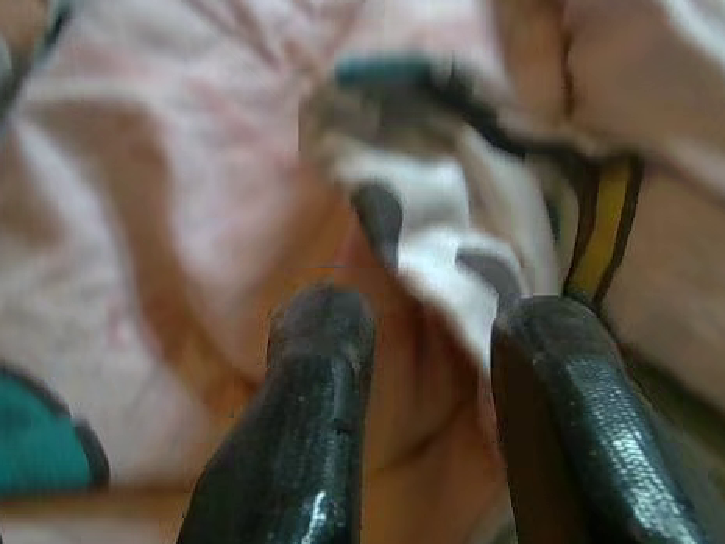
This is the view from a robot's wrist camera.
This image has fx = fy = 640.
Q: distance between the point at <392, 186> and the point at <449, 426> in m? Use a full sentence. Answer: distance from the point at <392, 186> to the point at <449, 426> is roughly 0.066 m
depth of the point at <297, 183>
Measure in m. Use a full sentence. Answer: The depth of the point at <297, 183> is 0.204 m.
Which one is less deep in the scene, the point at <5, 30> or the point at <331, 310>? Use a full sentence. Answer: Out of the point at <5, 30> and the point at <331, 310>, closest to the camera is the point at <331, 310>.
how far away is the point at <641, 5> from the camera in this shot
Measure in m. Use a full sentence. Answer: Looking through the camera, the point at <641, 5> is about 0.167 m away.
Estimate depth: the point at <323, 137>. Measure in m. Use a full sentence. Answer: Relative to the camera, the point at <323, 137> sits at a depth of 0.147 m.
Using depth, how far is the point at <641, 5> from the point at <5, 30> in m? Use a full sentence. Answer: The point at <641, 5> and the point at <5, 30> are 0.193 m apart.
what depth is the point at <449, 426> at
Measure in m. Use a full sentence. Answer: Along the camera's viewing axis, the point at <449, 426> is 0.164 m out.
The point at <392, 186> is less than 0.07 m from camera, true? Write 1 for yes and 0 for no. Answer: 0
